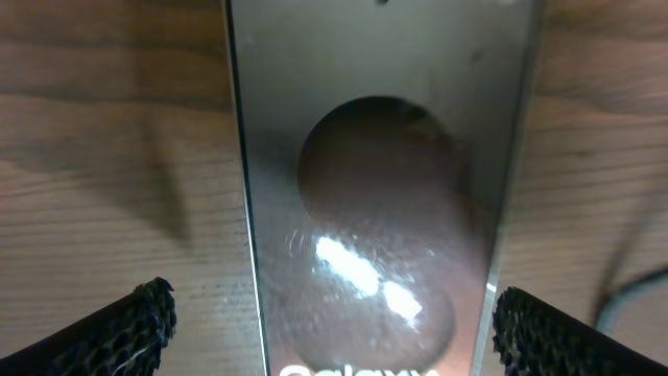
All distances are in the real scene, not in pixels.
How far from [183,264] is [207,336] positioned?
1.26 inches

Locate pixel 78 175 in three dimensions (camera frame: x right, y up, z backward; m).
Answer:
(-0.080, 0.004, -0.104)

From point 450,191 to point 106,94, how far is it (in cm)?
10.4

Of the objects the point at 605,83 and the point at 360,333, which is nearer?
the point at 605,83

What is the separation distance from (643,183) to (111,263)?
0.585 ft

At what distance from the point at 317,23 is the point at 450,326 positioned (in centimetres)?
10.7

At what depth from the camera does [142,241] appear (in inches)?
4.44

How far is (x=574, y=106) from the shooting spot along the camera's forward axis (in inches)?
3.89

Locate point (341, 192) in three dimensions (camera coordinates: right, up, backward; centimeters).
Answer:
(0.2, -0.1, -10.1)

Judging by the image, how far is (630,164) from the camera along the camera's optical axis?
0.105 m

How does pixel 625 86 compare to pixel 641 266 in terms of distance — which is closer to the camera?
pixel 625 86

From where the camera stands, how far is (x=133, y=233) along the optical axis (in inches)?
4.39

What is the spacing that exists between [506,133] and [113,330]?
11.2 centimetres

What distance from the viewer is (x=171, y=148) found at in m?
0.102

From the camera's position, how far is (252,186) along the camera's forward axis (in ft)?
0.336

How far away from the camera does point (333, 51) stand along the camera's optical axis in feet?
0.283

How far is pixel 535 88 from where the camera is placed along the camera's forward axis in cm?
9.7

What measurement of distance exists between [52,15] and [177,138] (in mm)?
43

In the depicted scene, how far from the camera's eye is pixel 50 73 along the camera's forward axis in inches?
3.68

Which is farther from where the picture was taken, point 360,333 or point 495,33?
point 360,333

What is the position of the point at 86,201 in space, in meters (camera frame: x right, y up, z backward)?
(-0.080, -0.004, -0.107)
